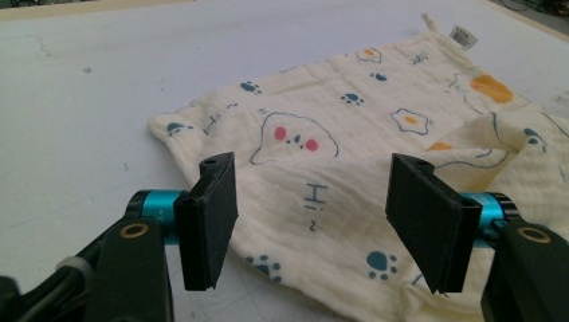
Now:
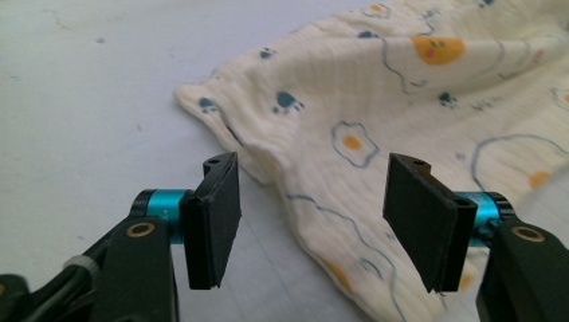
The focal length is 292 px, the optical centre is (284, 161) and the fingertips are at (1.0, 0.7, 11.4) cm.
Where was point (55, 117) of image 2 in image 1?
[35, 153]
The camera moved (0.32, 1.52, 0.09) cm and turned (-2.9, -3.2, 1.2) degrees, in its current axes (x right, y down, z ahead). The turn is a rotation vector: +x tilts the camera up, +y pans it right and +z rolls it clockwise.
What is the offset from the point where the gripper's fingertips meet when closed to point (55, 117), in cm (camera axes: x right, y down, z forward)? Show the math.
Same point in image 1: (35, 153)
Lens distortion: small
Without the rotation = (35, 153) rotated by (2.9, 3.2, -1.2) degrees = (61, 144)
Disparity in y = 144 - 117 = 27 px
Pixels from centre = 144 - 161 = -17 px
Depth = (focal length · move down - pixels from centre · move ahead) / disparity = (292 · 1.52 - (-17) · 0.09) / 27 = (443.84 - (-1.53)) / 27 = 445.37 / 27 = 16.5 cm
Right of the camera ≈ -13.1 cm
Down from the camera ≈ -2.5 cm
Offset = (right, down, depth) - fingertips = (-13.1, -2.5, 16.5) - (1.0, 0.7, 11.4) = (-14.1, -3.2, 5.1) cm
Would the fingertips close on that exact spot? no
